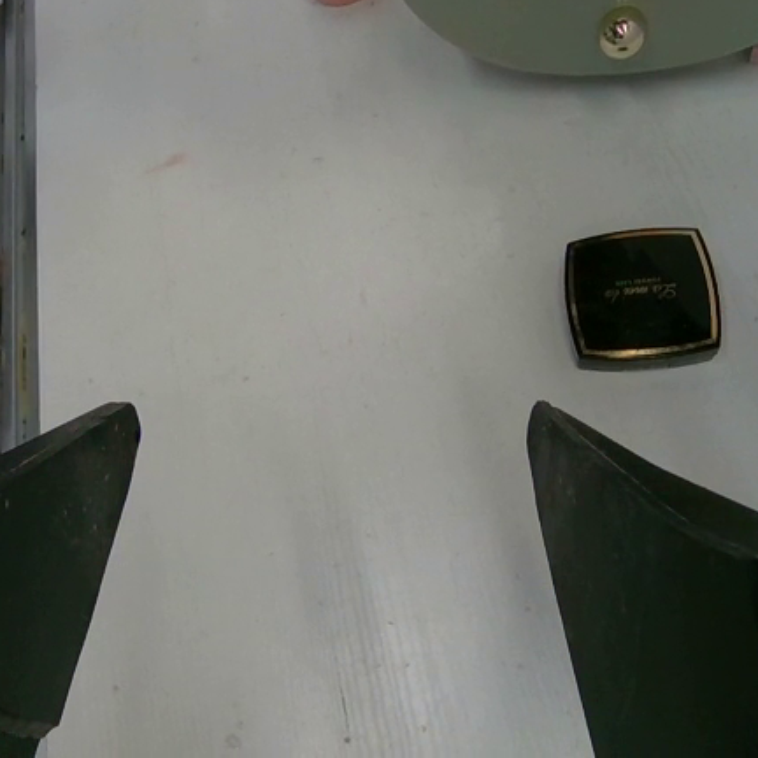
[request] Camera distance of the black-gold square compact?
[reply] The camera is separated from the black-gold square compact by 32.1 centimetres.
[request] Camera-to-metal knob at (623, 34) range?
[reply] The z-distance from the camera to the metal knob at (623, 34) is 32.8 centimetres.
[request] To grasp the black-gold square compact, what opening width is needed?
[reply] The physical width of the black-gold square compact comes out to 6.7 centimetres.
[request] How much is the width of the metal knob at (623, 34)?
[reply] Measured across, the metal knob at (623, 34) comes to 2.0 centimetres.
